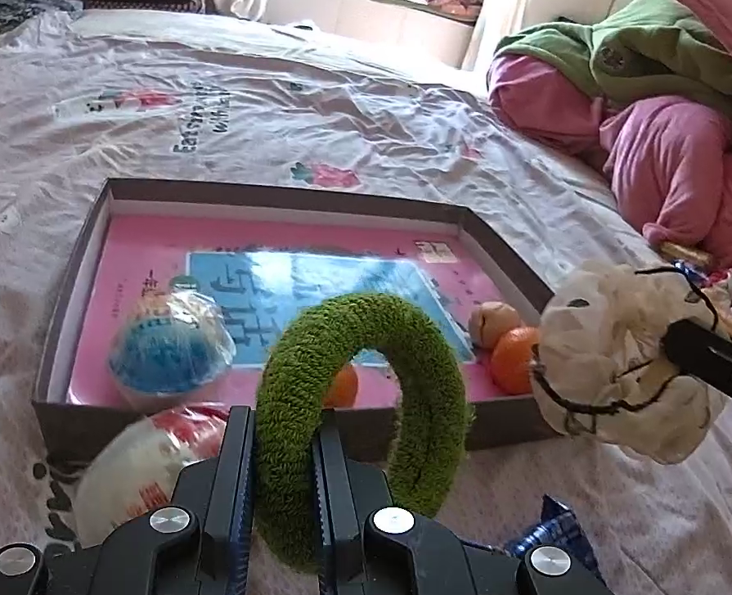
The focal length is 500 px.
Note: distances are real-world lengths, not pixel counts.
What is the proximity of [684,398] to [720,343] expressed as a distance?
27mm

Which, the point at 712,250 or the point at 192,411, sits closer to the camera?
the point at 192,411

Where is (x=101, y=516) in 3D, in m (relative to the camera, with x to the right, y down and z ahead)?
(-0.079, 0.068, 0.129)

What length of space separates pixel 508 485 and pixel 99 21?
1462 millimetres

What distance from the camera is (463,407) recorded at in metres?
0.139

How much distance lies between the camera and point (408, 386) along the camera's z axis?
13.8 centimetres

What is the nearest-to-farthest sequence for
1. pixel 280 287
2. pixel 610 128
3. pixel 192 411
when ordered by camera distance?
pixel 192 411
pixel 280 287
pixel 610 128

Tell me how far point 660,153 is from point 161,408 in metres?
0.764

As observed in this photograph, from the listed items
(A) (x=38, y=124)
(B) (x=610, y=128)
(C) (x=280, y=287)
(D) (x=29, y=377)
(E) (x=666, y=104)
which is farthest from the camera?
(B) (x=610, y=128)

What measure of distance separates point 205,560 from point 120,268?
263 mm

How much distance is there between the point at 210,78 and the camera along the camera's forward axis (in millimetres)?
679

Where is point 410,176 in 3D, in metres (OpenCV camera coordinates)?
(0.053, -0.136, 0.563)

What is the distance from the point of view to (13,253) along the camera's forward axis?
26.2 centimetres

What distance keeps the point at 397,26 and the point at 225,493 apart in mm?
3128

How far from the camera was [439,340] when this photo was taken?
139mm

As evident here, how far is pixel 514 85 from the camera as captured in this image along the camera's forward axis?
3.167ft

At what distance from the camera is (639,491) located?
0.799 feet

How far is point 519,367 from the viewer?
0.878 feet

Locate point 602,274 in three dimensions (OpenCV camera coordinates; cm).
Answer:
(10.2, -0.9, 19.9)

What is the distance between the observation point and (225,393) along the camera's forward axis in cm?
22.9

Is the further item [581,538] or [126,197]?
[126,197]

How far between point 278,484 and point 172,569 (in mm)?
37

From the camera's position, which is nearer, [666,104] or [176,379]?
[176,379]
